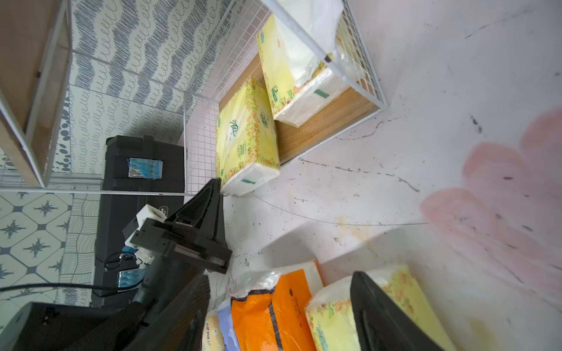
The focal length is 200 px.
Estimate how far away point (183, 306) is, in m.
0.072
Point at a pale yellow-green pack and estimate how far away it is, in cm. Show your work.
Position in the image: (246, 135)
Endpoints: (239, 88), (250, 191)
Span in the image = √((250 − 239)² + (191 − 88)²) = 104 px
Actual span ≈ 13.6 cm
Distance from the camera = focal length × actual span ÷ span in the image = 200 × 13.6 ÷ 104 = 26.2 cm
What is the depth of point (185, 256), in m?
0.201
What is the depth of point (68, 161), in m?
0.653
